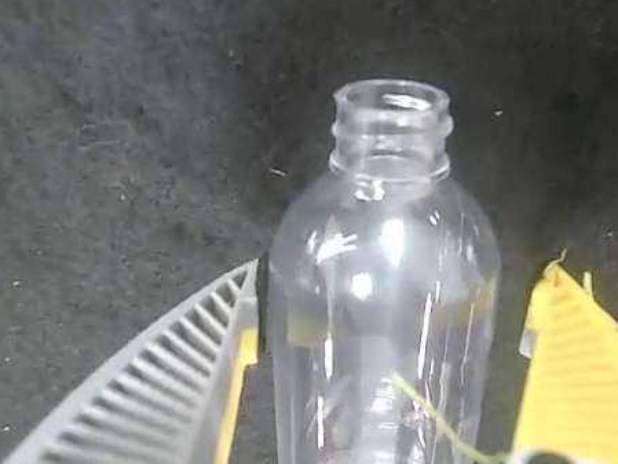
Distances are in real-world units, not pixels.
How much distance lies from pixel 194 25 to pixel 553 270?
0.09 meters

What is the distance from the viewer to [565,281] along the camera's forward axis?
124mm

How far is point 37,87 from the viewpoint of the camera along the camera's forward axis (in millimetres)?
122

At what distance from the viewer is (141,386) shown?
0.313ft

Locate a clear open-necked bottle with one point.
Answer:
[388,134]

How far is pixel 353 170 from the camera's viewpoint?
4.38 inches

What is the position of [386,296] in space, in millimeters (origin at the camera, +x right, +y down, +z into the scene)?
(14, 11, 111)

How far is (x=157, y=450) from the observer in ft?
0.28

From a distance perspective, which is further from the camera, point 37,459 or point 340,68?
point 340,68

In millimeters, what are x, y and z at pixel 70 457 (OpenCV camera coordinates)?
(-30, 28, 83)

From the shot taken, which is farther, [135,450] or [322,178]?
[322,178]

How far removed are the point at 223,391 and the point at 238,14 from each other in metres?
0.07

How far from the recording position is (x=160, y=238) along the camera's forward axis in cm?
13.5

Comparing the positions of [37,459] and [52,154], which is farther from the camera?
[52,154]

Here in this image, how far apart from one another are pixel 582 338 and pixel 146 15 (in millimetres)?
95

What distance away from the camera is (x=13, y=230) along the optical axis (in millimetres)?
137

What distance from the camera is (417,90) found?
113mm
